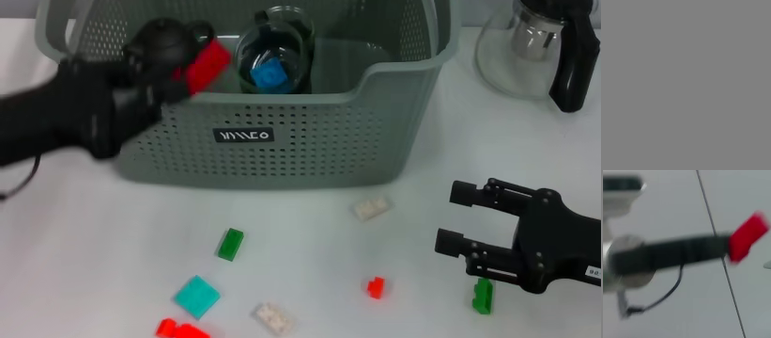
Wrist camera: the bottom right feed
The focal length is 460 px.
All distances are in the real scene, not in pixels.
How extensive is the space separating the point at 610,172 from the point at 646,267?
35.7 centimetres

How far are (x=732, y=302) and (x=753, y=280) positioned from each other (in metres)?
0.058

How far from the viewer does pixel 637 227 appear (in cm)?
83.7

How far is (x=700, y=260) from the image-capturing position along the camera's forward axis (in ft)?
1.712

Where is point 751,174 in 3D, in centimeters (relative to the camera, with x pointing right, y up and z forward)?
(11.9, 14.7, 85.9)

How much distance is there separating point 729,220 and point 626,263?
38.0 centimetres

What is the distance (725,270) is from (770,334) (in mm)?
155

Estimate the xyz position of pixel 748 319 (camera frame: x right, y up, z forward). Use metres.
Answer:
(0.116, -0.125, 0.879)

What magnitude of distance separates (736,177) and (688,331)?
0.299 meters

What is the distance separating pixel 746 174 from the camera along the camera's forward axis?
0.858 metres

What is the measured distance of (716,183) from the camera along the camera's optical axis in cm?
85.1

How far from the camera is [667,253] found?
0.513 meters

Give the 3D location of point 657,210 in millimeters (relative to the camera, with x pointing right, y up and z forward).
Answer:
(-52, 76, 840)

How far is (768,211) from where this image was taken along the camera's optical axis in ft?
2.851

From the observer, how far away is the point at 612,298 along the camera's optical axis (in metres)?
0.840

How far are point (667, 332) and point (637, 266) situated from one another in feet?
1.213

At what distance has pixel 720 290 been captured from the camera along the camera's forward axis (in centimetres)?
86.8

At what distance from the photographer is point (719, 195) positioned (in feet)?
2.801
